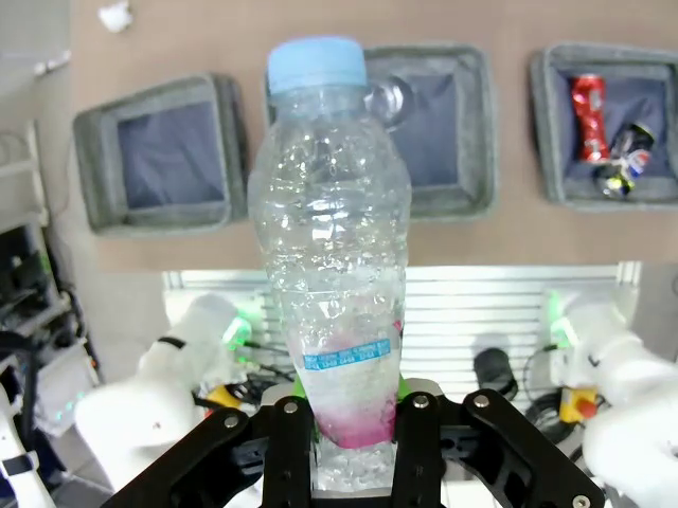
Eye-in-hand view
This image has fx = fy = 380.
Input: between the spot at x=145, y=238 and the bottle at x=334, y=265 which is further from camera
Output: The spot at x=145, y=238
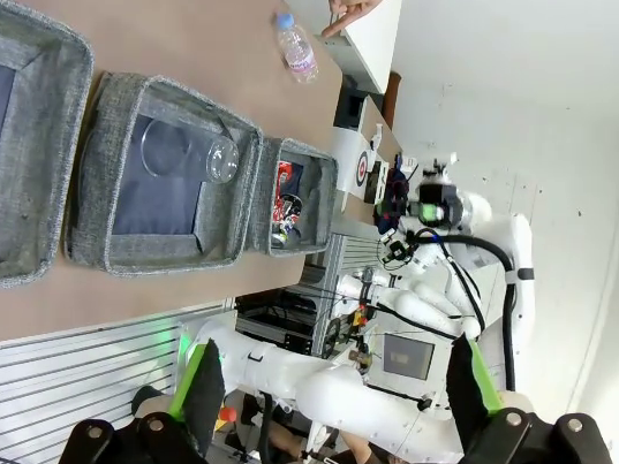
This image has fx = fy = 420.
Input: between the spot at x=325, y=305 and the baskets at x=159, y=179 which is further from camera
Output: The spot at x=325, y=305
